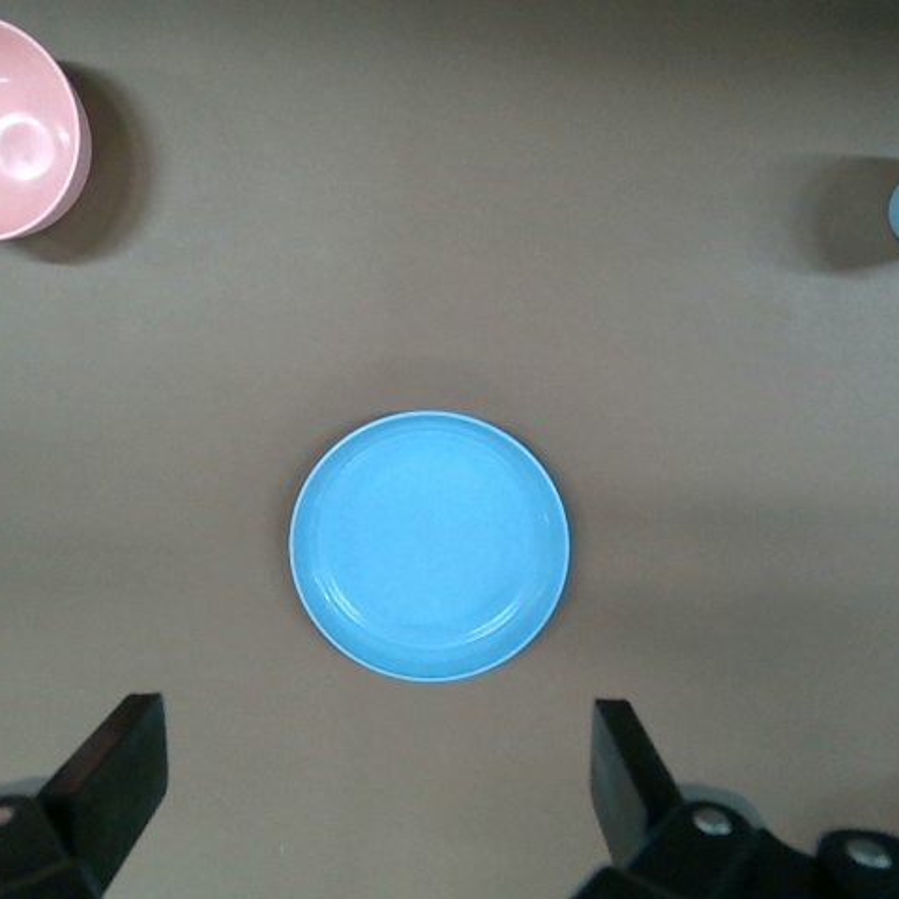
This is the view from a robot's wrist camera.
Q1. How wide must the gripper open to fit around the blue plate at pixel (431, 538)?
A) 0.388 m B) 0.199 m
A1. B

